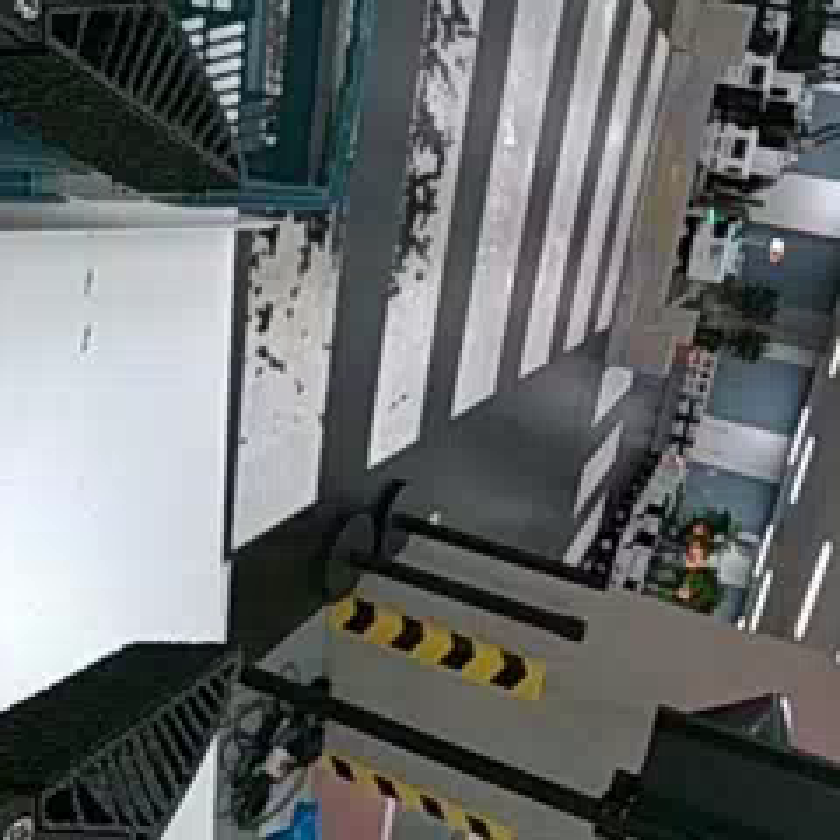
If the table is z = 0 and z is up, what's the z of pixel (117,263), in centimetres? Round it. 0 centimetres
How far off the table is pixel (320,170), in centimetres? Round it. 15 centimetres
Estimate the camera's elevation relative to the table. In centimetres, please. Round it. 40 centimetres
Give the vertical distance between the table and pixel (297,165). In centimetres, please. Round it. 14 centimetres
